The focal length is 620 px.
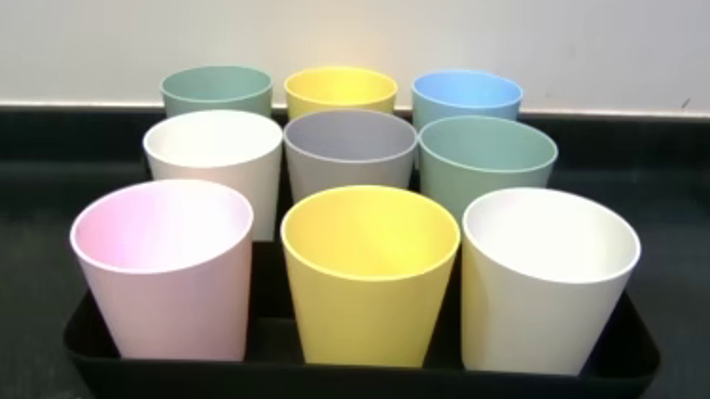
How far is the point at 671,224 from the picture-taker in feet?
1.465

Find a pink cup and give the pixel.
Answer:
(165, 267)

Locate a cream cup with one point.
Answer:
[548,277]

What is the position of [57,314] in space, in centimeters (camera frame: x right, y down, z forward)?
(-16.7, 6.5, 33.7)

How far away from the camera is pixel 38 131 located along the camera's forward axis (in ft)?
1.567

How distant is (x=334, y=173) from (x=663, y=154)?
0.323m

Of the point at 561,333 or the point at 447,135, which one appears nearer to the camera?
the point at 561,333

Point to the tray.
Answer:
(364, 392)

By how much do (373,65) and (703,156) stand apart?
11.13 inches

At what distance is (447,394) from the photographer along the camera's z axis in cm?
25.7

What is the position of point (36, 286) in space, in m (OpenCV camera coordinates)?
(-0.188, 0.052, 0.357)

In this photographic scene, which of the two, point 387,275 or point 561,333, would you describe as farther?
point 387,275

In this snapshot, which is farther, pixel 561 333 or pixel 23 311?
pixel 23 311

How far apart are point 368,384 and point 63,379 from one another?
0.510 feet

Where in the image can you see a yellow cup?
(368,271)

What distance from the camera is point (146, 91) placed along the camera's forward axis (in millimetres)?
479

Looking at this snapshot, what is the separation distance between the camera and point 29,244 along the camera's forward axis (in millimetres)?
395

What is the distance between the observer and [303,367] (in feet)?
0.815

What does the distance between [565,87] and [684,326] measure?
0.713ft

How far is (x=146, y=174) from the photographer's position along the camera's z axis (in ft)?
1.562

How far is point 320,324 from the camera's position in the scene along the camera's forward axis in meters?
0.250
